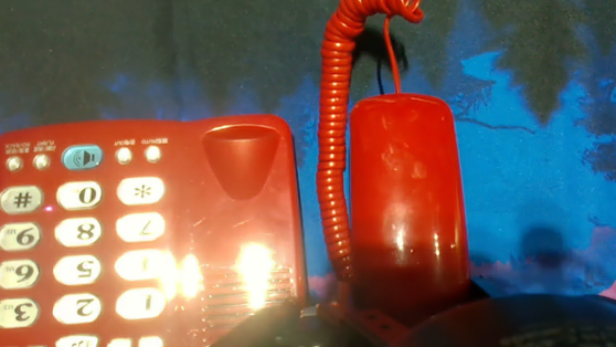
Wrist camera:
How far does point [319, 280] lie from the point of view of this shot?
28.9 cm.
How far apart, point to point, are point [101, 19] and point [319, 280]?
19.7 cm.
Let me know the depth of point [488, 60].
29.1 cm.
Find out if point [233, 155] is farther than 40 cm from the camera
No.
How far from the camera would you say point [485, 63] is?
29.1 cm.
